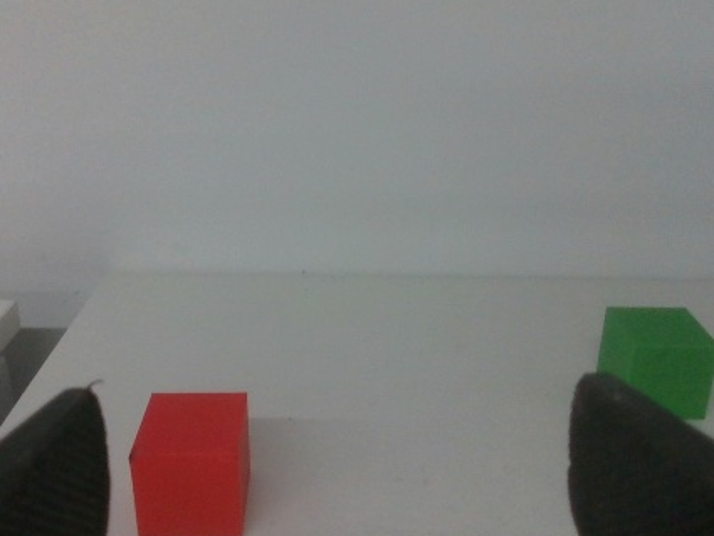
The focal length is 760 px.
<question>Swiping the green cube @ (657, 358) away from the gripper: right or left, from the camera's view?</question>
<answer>Right</answer>
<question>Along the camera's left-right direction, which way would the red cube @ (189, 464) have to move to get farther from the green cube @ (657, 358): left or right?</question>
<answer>Left</answer>
